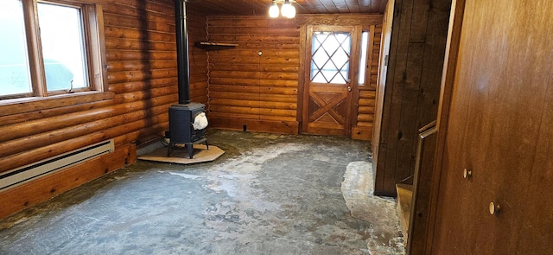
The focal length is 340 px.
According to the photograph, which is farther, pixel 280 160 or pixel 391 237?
pixel 280 160

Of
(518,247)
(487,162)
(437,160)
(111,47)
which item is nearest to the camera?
(518,247)

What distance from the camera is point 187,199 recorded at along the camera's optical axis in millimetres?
3061

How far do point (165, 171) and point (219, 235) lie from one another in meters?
1.61

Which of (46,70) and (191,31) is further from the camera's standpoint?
(191,31)

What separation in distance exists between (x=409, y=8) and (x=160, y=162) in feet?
10.3

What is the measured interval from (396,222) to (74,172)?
300 centimetres

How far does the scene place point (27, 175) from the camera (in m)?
2.88

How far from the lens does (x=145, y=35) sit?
166 inches

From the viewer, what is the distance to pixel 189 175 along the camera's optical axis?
12.1 ft

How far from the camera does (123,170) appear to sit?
3789mm

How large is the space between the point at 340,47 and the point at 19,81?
4213mm

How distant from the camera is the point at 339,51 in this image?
17.9ft

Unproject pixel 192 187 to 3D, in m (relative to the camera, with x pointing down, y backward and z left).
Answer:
(0.59, -3.35, 0.84)

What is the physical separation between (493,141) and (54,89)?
11.7 ft

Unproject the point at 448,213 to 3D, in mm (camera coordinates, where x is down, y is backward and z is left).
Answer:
(375, -1476, -752)

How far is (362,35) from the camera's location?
530 centimetres

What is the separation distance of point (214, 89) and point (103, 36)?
8.79 feet

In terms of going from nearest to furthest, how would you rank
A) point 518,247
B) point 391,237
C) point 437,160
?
point 518,247, point 437,160, point 391,237

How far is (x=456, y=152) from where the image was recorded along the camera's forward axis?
4.60 feet

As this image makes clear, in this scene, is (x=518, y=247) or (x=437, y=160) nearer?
(x=518, y=247)

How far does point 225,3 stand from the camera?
185 inches

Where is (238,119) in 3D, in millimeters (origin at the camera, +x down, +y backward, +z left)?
(-140, -6070, 678)
